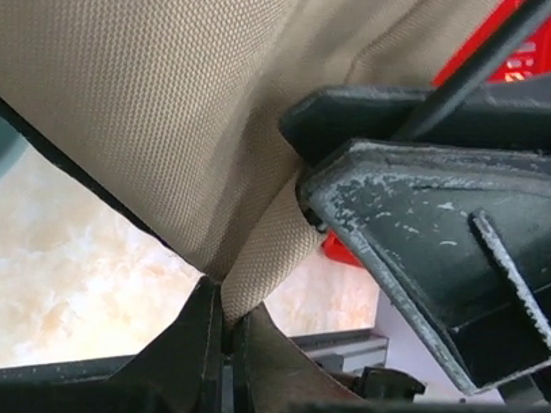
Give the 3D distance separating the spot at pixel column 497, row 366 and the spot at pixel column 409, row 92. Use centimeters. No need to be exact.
7 cm
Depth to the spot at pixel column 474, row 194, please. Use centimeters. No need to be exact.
11 cm
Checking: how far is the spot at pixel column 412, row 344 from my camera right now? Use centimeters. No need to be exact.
92 cm
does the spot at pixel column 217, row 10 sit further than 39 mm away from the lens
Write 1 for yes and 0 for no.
1
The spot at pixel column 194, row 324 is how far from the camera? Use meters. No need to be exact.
0.11 m
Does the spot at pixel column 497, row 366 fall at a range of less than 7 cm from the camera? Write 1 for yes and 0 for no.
0
